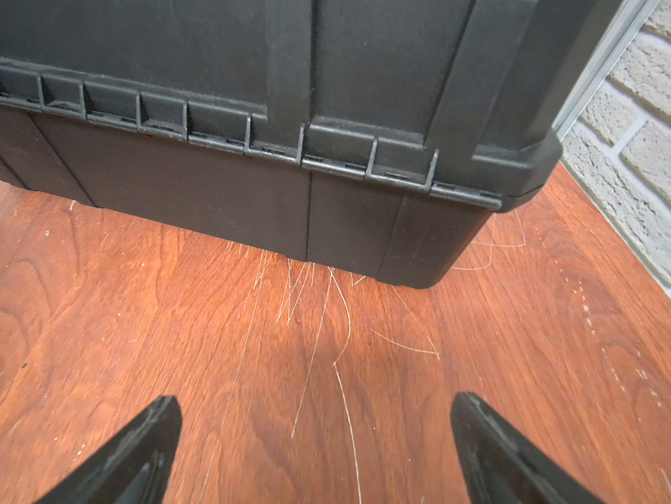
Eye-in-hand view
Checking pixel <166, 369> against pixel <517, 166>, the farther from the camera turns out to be pixel <166, 369>.
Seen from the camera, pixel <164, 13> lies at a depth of 11.4 cm.
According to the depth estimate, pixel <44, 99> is 14.2 cm from the camera.
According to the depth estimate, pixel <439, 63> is 10.7 cm from the camera.
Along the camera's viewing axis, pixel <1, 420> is 14.2 cm out.
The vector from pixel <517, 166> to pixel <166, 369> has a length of 20.4 cm.
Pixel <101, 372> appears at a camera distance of 16.0 cm.
